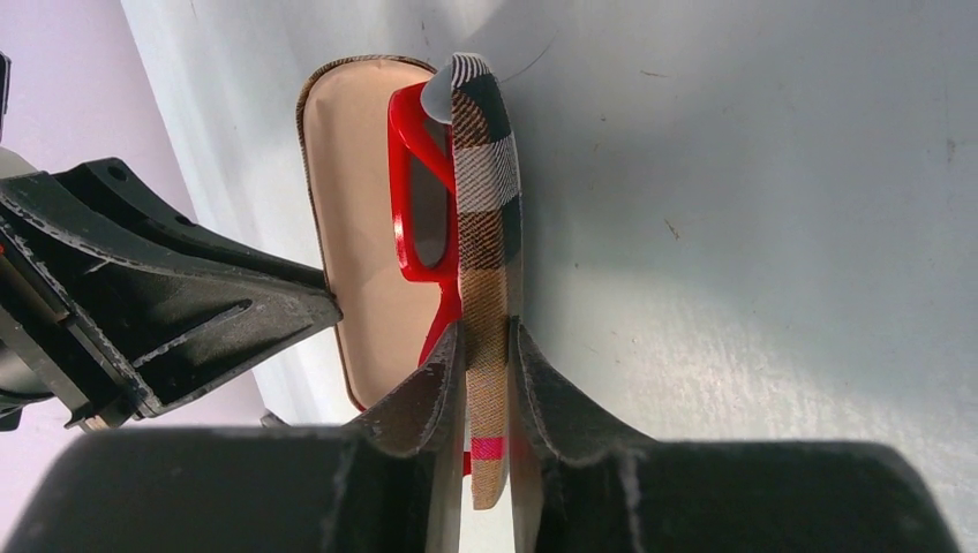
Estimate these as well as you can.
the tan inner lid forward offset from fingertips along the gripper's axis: 0.040 m
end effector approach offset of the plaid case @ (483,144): 0.022 m
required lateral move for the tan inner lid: left
